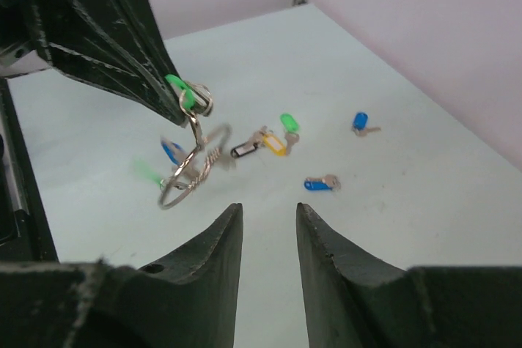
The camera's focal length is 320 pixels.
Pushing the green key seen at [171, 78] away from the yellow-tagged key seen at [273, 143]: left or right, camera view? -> Left
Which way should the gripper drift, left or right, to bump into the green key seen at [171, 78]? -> Left
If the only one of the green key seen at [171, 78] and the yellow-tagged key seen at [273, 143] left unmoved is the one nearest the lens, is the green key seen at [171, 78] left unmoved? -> Yes
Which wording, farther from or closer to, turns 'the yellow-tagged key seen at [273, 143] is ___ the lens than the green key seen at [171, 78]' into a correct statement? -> Farther from
